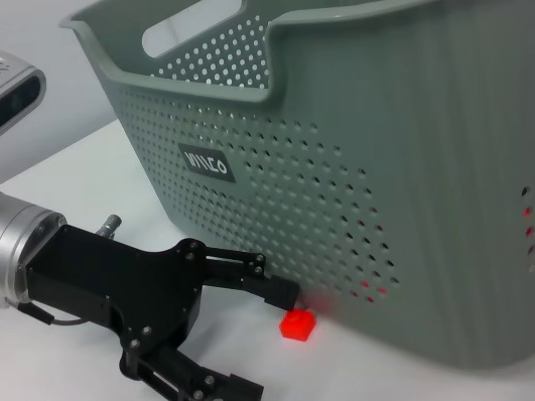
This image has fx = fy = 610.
the small red block at (296, 325) - width ... 2 centimeters
less depth (the small red block at (296, 325) vs the grey-green storage bin at (375, 166)) ... the grey-green storage bin
